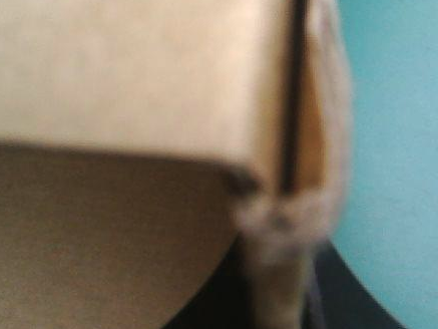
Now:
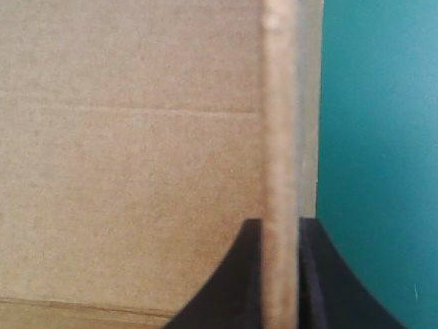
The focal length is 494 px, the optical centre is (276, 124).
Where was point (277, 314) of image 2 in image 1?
moved
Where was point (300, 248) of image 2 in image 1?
on the gripper
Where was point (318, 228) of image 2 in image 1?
on the gripper
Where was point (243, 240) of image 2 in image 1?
on the gripper
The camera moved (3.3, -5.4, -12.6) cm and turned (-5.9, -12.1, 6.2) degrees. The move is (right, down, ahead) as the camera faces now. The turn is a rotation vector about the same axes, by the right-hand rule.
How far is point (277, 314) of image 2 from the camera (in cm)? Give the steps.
In image 1: it moved, so can't triangulate
Depth: about 8.4 cm
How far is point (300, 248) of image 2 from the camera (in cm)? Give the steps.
In image 1: it moves with the camera, so can't triangulate
Depth: about 10.1 cm
